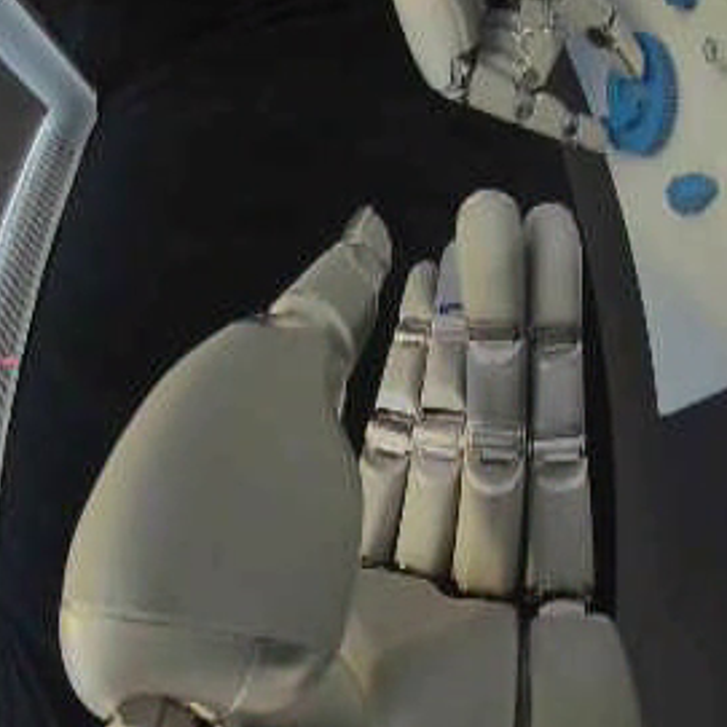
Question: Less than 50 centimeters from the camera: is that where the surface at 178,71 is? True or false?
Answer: false

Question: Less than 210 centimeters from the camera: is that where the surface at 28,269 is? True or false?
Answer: true

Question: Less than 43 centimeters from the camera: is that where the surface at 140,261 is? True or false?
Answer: false

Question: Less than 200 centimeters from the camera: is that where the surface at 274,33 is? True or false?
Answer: true

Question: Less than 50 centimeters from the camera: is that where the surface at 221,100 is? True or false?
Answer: false

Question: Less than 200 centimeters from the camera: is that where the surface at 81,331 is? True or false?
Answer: true

